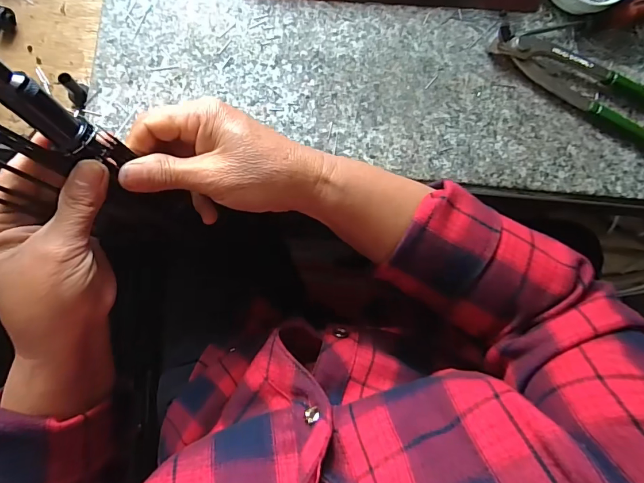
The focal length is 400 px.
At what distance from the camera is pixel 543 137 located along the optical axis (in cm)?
35.0

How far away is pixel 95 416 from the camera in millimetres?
252

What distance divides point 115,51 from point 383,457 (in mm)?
342

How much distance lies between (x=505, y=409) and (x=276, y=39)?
0.301 metres

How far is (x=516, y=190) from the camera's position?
1.133ft

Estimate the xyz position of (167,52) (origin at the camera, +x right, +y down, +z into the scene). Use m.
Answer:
(-0.128, -0.157, 0.304)

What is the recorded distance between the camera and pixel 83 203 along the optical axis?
210mm

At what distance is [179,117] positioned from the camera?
0.224 metres

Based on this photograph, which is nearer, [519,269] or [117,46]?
[519,269]

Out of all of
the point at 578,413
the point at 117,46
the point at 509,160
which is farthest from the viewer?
the point at 509,160

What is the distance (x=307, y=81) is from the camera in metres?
0.321

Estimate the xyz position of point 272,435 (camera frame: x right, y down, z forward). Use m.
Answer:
(-0.031, 0.114, 0.250)

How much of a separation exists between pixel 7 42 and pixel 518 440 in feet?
1.520

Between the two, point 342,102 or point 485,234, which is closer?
point 485,234

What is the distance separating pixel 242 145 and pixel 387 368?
196 mm

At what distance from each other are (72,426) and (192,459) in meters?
0.077

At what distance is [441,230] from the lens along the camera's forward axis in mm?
263

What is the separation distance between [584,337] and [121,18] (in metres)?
0.401

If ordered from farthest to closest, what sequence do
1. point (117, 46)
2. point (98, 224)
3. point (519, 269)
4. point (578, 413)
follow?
1. point (98, 224)
2. point (117, 46)
3. point (519, 269)
4. point (578, 413)

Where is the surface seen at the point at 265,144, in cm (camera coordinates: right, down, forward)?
(-3.4, -5.9, 22.9)

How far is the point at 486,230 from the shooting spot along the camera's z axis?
272mm

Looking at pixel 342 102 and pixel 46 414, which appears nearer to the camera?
pixel 46 414

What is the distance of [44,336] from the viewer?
212 mm
